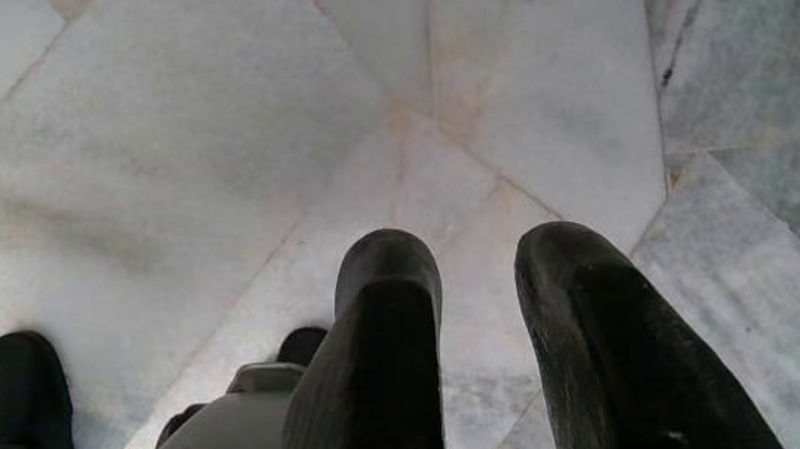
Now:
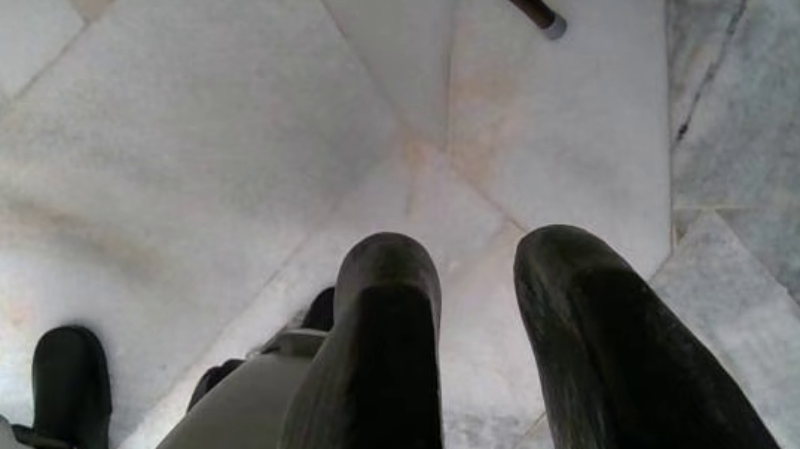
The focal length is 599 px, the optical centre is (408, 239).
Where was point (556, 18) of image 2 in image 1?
out of view
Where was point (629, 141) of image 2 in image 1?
[615, 91]
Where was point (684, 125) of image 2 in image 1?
[669, 70]
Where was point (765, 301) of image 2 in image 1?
[766, 238]
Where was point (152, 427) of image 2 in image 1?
[164, 415]
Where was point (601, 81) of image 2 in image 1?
[581, 34]
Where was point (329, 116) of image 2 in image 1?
[314, 92]
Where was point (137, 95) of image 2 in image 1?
[123, 88]
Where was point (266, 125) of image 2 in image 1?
[253, 106]
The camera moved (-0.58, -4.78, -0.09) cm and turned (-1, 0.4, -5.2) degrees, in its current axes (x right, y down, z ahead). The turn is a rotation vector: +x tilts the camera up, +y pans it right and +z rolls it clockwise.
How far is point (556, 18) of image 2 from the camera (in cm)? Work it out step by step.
In image 1: out of view, so can't triangulate
Depth by eye ≈ 65.7 cm
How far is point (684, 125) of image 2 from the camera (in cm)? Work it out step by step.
In image 1: (669, 70)
Lens distortion: small
With the camera's turn undone = (669, 70) rotated by (1, -0.4, 5.2) degrees = (680, 83)
Disparity in y = 83 − 125 = -42 px
Pixels from centre = 83 − 239 = -156 px
Depth = (focal length × move down − pixels from centre × move ahead) ÷ disparity = (599 × (-4.78) − (-156) × (-0.09)) ÷ (-42) = (-2863.22 − 14.04) ÷ (-42) = -2877.26 ÷ (-42) = 68.5 cm
